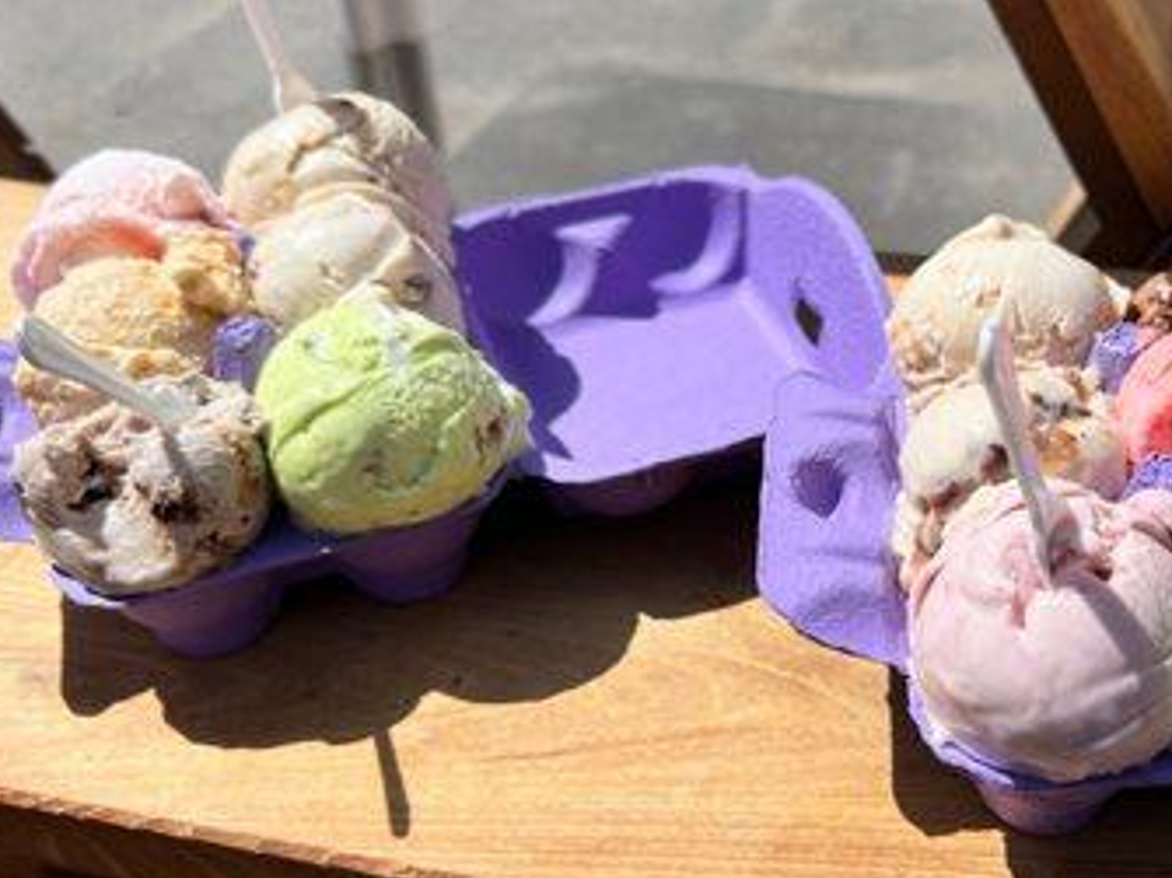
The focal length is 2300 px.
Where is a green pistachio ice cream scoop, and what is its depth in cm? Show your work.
Position in the image: (383, 418)
Edges: (257, 400), (526, 432)
Size in the image = sqrt((526 - 257)**2 + (432 - 400)**2) = 271 px
True size ~ 5.7 cm
Distance = focal length * true size / size in the image = 2300 * 5.7 / 271 = 48.4 cm
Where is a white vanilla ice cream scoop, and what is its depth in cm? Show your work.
Position in the image: (981, 285)
Edges: (890, 330), (1114, 281)
Size in the image = sqrt((1114 - 890)**2 + (330 - 281)**2) = 229 px
True size ~ 4.9 cm
Distance = focal length * true size / size in the image = 2300 * 4.9 / 229 = 49.2 cm
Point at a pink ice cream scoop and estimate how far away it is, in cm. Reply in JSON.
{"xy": [1065, 631], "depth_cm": 41.9}
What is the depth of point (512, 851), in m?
0.469
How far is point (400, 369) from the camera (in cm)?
48.2
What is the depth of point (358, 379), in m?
0.479
